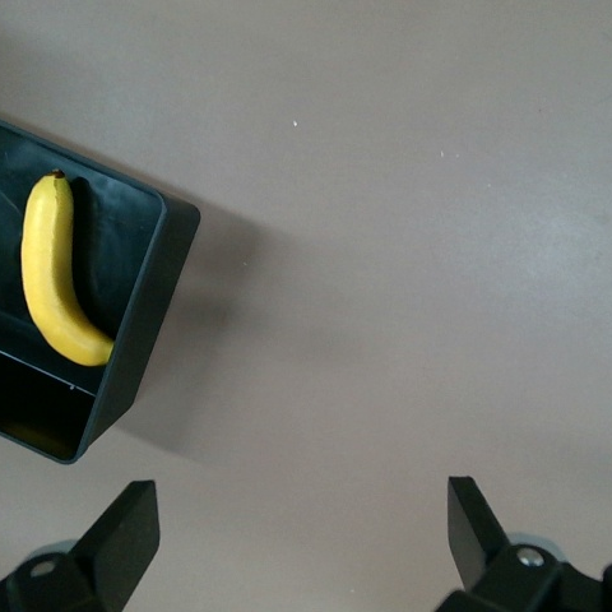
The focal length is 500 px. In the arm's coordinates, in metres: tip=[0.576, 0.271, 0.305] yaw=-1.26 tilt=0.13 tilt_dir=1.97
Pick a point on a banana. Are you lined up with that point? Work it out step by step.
Banana: at (56, 313)
Going straight down, the gripper lands at: (362, 330)
Gap right in the image ≈ -0.279 m
Gap up in the image ≈ 0.022 m
Image right, in the arm's axes = (cos(yaw), sin(yaw)) = (cos(-1.26), sin(-1.26)) = (0.306, -0.952)
Image up, in the arm's axes = (-sin(yaw), cos(yaw)) = (0.952, 0.306)
Move = gap right × image right + gap up × image up = -0.279 × (0.306, -0.952) + 0.022 × (0.952, 0.306) = (-0.064, 0.272) m
Target = tip + move = (0.576, 0.271) + (-0.064, 0.272) = (0.512, 0.543) m
Distance to move = √((-0.064)² + 0.272²) = 0.279 m
Lined up (within 0.02 m)? 0.279 ≥ 0.02, so no
